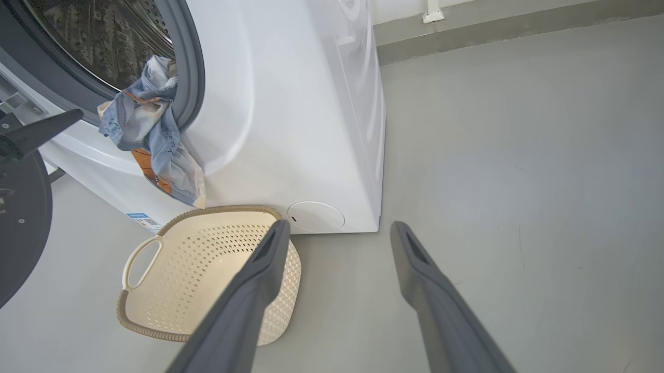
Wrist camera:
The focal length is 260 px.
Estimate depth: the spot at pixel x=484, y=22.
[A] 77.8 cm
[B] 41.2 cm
A

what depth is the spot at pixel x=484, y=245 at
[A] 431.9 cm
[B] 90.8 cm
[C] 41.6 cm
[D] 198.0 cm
C

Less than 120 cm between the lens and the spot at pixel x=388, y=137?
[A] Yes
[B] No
A

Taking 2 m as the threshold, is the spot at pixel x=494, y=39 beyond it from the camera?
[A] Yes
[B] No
B

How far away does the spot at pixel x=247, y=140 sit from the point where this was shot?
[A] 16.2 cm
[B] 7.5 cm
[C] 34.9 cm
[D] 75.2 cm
C

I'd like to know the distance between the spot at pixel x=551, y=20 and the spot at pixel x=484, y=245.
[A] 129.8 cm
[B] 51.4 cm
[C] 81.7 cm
C

